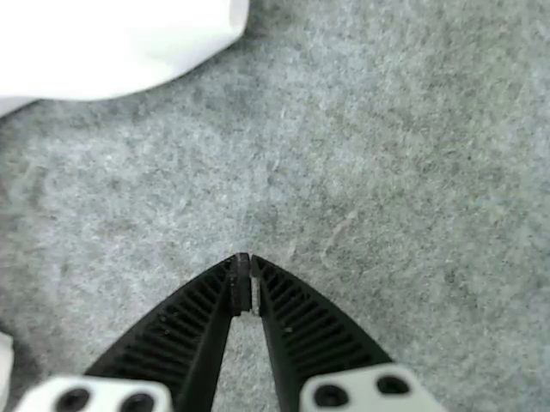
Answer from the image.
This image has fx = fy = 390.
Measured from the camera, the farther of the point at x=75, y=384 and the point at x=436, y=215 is the point at x=436, y=215.
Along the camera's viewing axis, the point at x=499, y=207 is 138 mm out.
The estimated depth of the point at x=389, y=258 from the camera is 143 mm.
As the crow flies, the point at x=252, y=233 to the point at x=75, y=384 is 77 mm.
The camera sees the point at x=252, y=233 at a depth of 139 mm.
